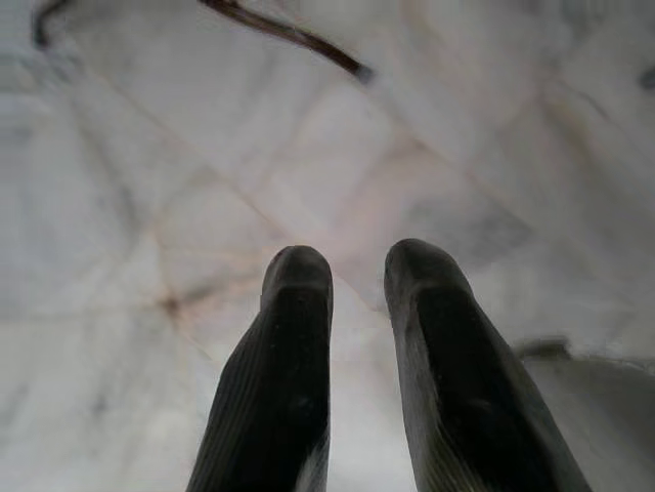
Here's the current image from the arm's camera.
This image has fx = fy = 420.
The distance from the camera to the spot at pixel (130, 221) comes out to 780 mm.
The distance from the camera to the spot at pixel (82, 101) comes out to 820 mm.
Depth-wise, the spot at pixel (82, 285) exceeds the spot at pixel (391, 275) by 690 mm.
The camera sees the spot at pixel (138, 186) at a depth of 787 mm.
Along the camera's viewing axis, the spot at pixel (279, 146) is 718 mm out.
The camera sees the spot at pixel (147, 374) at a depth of 711 mm.
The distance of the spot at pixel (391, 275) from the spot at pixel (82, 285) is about 844 mm.
